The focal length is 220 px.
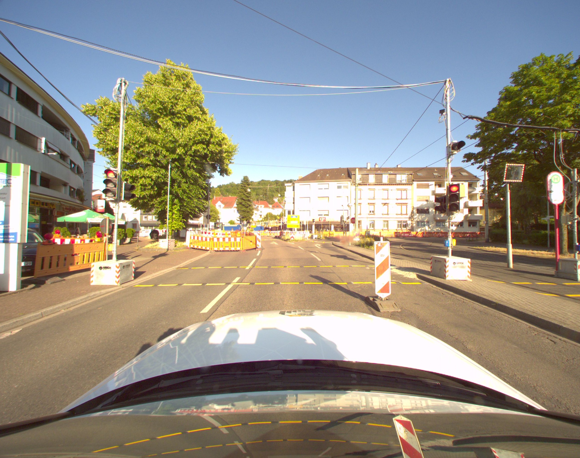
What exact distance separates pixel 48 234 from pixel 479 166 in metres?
23.4

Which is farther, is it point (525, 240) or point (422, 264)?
point (525, 240)

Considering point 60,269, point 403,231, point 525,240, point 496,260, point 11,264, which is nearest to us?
point 11,264

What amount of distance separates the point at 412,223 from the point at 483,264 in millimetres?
40397

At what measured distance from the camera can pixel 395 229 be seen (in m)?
46.9

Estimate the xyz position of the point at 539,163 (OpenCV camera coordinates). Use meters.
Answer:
(14.62, -3.75, 12.91)

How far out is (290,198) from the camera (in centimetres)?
5119

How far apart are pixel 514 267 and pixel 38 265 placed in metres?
17.7

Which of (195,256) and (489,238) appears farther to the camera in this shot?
(489,238)

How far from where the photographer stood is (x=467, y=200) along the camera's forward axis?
1814 inches

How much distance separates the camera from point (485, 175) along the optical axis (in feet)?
48.1

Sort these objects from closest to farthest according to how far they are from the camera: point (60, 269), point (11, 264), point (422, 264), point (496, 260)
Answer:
1. point (11, 264)
2. point (60, 269)
3. point (422, 264)
4. point (496, 260)

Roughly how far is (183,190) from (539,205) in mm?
35788

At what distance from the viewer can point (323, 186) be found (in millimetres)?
49001

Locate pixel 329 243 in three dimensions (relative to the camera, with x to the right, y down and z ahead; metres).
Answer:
(3.89, 1.67, 23.56)

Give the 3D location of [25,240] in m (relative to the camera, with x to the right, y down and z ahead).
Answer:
(-6.56, 0.31, 5.30)

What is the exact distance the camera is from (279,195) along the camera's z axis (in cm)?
4379

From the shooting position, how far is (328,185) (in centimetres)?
4872

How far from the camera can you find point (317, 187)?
49.2 metres

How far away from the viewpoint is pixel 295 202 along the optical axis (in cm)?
4997

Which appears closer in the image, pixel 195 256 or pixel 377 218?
pixel 195 256

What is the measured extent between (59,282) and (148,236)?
1225 inches

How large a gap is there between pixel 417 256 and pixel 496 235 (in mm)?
19025
